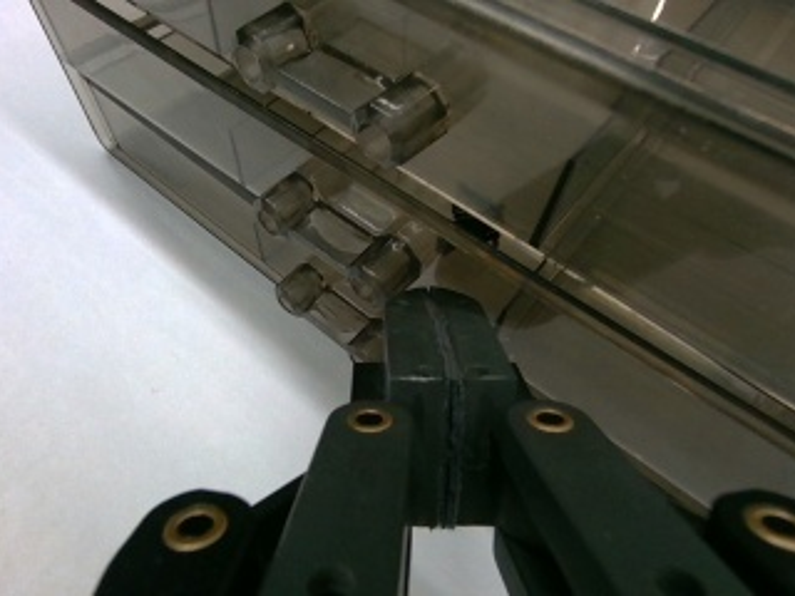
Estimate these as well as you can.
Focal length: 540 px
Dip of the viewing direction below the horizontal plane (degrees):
57
